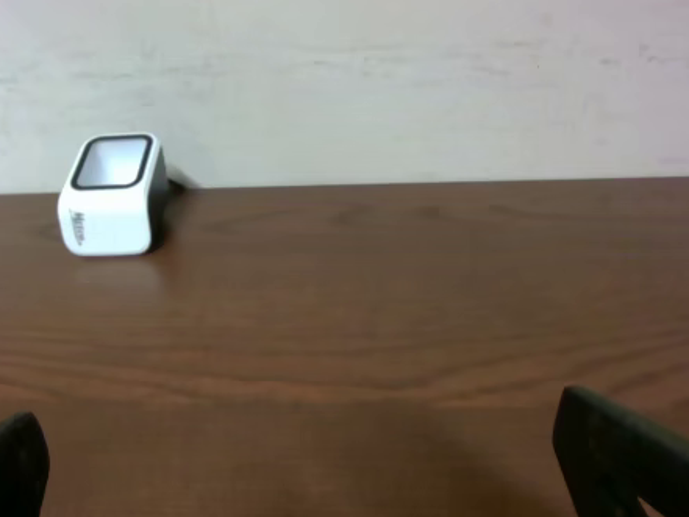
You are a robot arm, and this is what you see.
the spot at 319,39 distance from lens: 53.1 centimeters.
the spot at 552,41 camera range: 54.2 centimeters.
the spot at 135,292–the spot at 108,169 distance: 14.0 centimeters.
range to the spot at 564,128: 58.9 centimeters.
